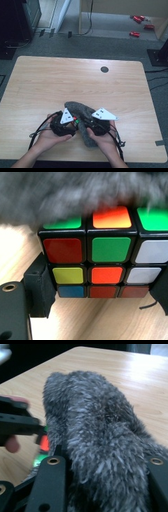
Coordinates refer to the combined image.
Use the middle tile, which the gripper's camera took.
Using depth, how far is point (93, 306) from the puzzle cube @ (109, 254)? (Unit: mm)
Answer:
81mm
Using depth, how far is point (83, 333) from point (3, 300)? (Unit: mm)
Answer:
87mm
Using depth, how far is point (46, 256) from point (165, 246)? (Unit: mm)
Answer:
53mm
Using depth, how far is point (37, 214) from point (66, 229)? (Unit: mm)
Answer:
14mm
